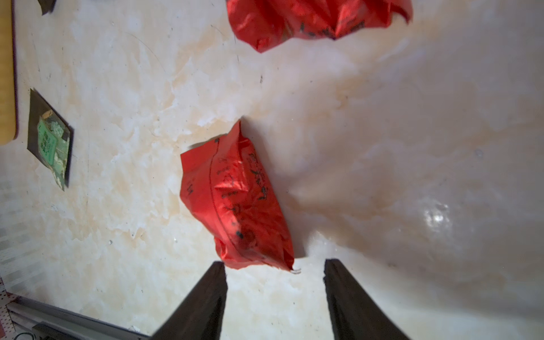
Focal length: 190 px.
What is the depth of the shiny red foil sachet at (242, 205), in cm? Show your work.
True span ≈ 4.3 cm
Edges: (203, 224), (273, 192)
Span in pixels = √((273 - 203)² + (224 - 192)²) = 77 px
Distance from the camera = focal length · true span / span in pixels = 190 · 4.3 / 77 = 10.6 cm
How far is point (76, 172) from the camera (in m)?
0.223
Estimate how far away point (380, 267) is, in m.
0.105
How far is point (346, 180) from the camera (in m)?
0.105
